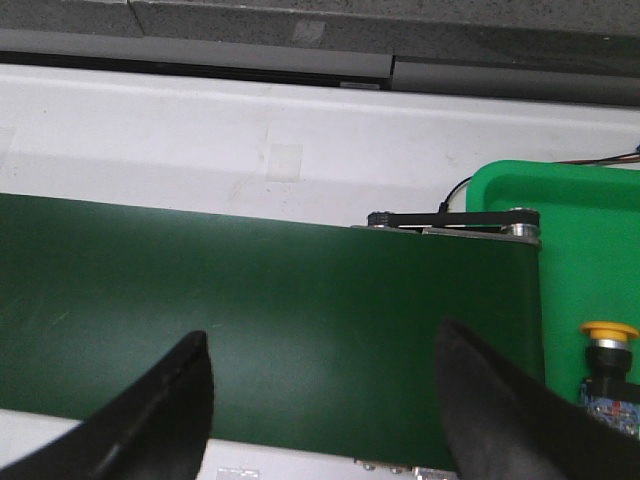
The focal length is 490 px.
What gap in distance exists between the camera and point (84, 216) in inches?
13.90

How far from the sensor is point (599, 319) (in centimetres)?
37.9

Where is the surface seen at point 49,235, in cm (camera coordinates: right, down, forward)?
(-18.8, 0.5, 34.9)

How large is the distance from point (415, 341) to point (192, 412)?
235 mm

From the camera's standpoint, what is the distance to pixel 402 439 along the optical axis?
11.36 inches

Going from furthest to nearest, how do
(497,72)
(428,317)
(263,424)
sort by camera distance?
(497,72) > (428,317) > (263,424)

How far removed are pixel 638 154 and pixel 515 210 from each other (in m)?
0.171

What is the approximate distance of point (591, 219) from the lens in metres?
0.407

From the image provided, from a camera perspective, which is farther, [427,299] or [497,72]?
[497,72]

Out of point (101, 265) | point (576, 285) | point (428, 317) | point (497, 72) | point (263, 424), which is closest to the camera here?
point (263, 424)

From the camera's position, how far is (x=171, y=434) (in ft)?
0.277

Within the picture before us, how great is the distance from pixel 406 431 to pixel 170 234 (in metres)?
0.200

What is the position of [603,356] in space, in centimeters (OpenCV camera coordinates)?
(19.5, 8.7, 33.8)

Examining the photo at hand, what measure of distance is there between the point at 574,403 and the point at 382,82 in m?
0.318

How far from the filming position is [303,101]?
47.3 cm

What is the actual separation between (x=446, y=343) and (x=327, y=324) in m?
0.220

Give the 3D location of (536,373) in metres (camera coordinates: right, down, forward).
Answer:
(0.133, 0.088, 0.300)

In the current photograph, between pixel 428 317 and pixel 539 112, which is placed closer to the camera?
pixel 428 317

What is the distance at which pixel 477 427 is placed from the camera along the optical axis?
8.8 centimetres

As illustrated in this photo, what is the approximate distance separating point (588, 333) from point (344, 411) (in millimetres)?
194

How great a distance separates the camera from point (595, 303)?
0.384m

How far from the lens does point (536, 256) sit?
1.084ft

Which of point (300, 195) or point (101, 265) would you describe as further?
point (300, 195)
